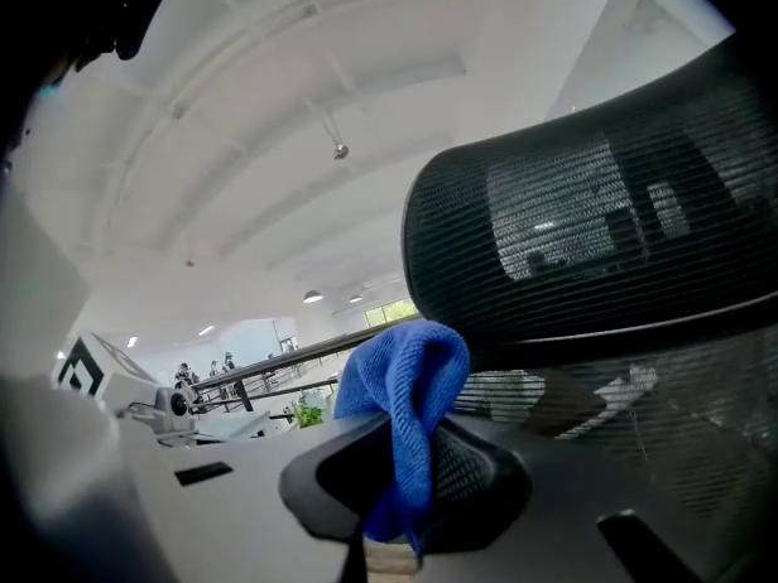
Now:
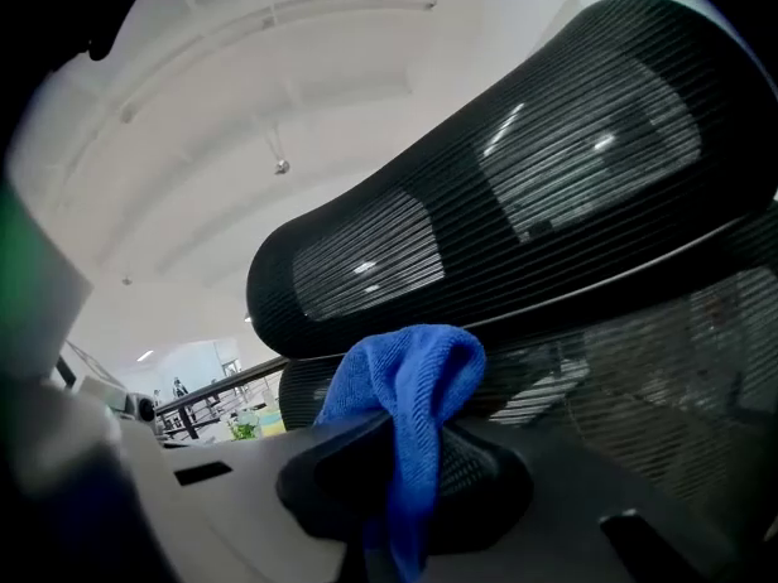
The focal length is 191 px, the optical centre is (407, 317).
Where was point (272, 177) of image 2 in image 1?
[331, 162]
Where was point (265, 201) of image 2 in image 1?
[326, 186]
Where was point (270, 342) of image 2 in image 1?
[440, 315]
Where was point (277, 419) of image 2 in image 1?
hidden
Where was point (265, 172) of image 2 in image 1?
[325, 157]
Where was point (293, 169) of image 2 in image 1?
[352, 154]
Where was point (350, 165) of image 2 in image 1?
[409, 149]
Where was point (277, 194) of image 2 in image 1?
[337, 180]
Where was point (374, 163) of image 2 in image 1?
[434, 145]
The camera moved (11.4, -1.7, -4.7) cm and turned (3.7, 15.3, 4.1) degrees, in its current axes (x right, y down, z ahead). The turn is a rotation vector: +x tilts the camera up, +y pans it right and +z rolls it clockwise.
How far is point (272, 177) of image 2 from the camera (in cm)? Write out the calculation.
In image 1: (331, 162)
Lens distortion: too large to triangulate
Depth by eye: about 225.0 cm
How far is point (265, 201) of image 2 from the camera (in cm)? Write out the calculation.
In image 1: (326, 186)
Lens distortion: too large to triangulate
Depth by eye: about 262.0 cm
